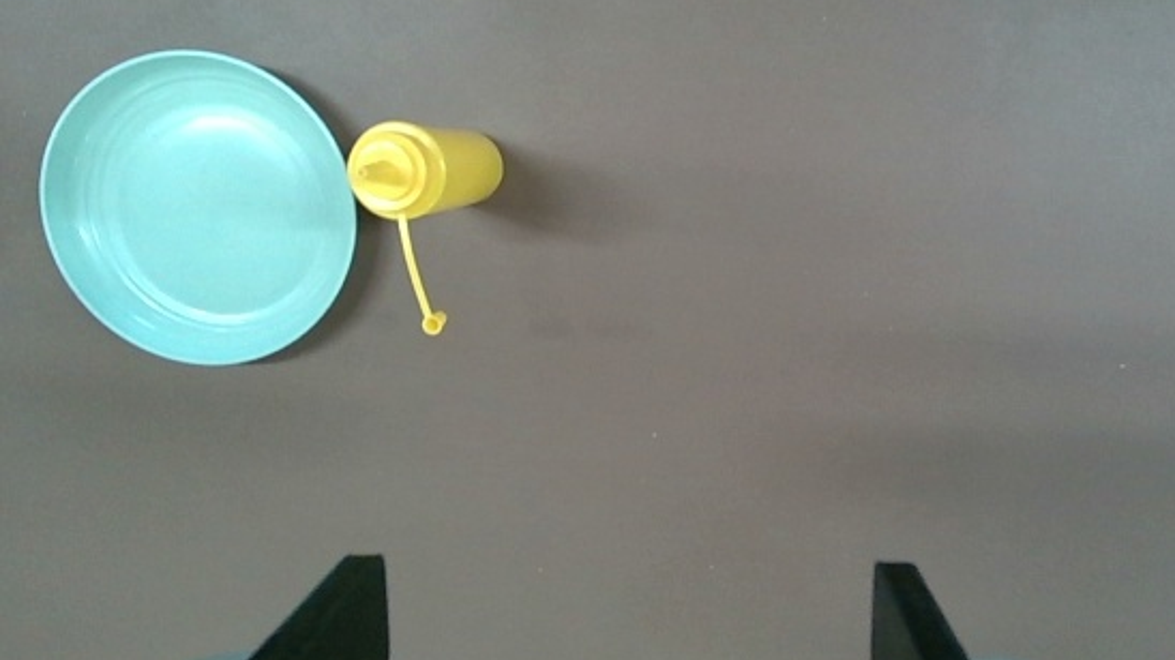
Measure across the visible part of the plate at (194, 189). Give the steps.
Real span ~ 19.9 cm
Edge pixels: (198, 52), (198, 363)
Span in the image = 363 - 52 = 311 px
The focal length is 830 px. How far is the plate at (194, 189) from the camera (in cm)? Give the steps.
Distance = focal length * real span / span in the image = 830 * 19.9 / 311 = 53.1 cm
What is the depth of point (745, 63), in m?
0.524
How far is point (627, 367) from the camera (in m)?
0.555
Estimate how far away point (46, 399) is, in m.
0.567
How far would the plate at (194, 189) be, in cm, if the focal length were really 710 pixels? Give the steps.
Distance = focal length * real span / span in the image = 710 * 19.9 / 311 = 45.4 cm
